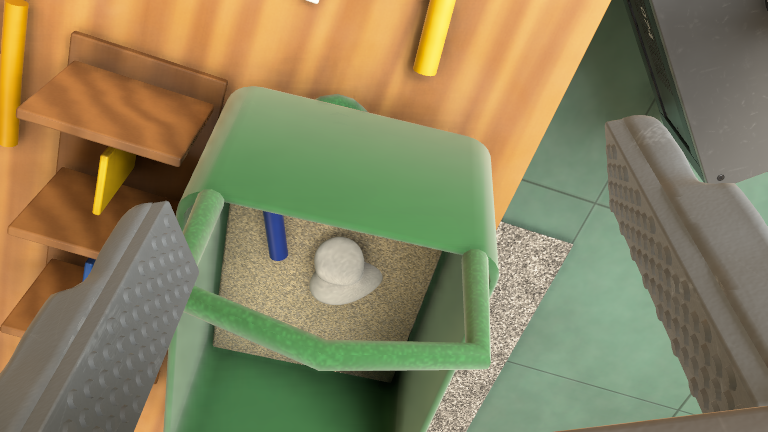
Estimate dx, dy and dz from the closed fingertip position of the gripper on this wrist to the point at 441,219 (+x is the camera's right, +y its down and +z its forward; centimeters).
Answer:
(3.5, 0.5, 29.5)

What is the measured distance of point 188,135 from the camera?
1.689ft

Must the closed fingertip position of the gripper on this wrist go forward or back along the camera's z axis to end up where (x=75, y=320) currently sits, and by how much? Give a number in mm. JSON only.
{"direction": "back", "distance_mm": 32}

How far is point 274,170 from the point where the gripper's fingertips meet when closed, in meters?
0.302

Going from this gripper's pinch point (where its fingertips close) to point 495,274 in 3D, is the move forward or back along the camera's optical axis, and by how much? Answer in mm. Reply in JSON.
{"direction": "forward", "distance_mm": 289}

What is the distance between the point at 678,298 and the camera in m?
0.107

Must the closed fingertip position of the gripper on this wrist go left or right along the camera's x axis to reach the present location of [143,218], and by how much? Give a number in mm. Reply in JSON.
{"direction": "left", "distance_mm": 50}

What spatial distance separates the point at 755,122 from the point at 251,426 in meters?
0.822

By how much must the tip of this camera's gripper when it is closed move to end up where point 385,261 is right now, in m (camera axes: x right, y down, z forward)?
(0.001, 0.041, 0.448)

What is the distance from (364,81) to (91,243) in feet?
0.780

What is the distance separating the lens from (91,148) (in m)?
0.592

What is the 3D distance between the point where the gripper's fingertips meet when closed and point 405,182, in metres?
0.316

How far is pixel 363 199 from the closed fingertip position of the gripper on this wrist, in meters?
0.292

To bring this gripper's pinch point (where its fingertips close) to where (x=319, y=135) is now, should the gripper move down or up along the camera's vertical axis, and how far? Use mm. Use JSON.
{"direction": "up", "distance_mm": 51}

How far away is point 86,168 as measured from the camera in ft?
1.976

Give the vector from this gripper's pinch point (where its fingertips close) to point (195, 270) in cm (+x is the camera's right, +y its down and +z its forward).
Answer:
(-4.3, 1.5, 0.9)

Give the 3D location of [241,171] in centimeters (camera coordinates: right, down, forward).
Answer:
(-8.6, -2.7, 44.0)

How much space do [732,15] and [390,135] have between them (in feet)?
2.213

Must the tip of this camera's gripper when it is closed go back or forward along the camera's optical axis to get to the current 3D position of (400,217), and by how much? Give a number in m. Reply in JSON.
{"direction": "forward", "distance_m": 0.287}

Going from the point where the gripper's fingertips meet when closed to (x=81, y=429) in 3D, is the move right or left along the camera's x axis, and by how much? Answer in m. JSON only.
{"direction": "left", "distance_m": 0.047}
